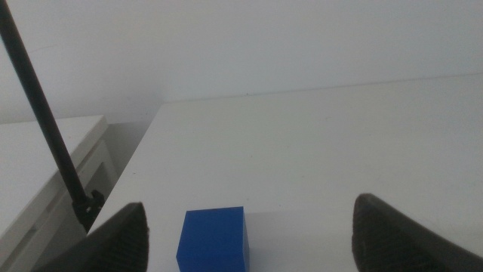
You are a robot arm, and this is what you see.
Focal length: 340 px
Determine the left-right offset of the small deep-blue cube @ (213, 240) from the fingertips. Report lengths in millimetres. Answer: 25 mm left
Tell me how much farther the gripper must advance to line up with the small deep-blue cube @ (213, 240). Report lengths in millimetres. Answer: 120 mm
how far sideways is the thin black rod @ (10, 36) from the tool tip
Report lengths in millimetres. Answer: 258 mm left
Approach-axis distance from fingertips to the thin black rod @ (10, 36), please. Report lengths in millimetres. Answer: 292 mm
